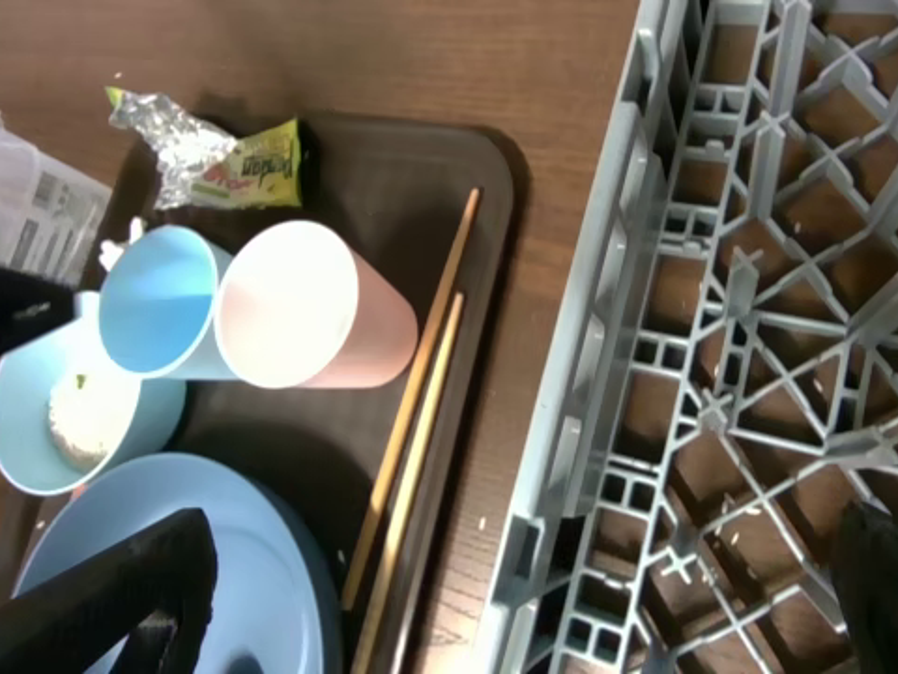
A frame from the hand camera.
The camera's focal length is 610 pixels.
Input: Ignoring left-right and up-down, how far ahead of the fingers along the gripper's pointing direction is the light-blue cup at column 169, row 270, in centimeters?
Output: 23 cm
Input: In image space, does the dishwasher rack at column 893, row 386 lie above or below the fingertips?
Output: above
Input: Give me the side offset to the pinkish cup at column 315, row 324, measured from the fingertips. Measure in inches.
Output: left by 4 in
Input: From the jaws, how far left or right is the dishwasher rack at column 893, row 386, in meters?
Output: right by 0.16 m
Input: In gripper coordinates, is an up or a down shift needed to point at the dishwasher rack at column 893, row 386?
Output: down
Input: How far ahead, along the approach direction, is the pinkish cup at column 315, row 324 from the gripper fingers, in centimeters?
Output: 18 cm
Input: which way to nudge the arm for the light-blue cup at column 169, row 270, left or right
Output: left
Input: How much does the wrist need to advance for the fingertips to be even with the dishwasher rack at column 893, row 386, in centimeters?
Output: 15 cm
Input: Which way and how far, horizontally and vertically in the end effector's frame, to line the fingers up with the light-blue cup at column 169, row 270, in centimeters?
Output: left by 19 cm and down by 3 cm
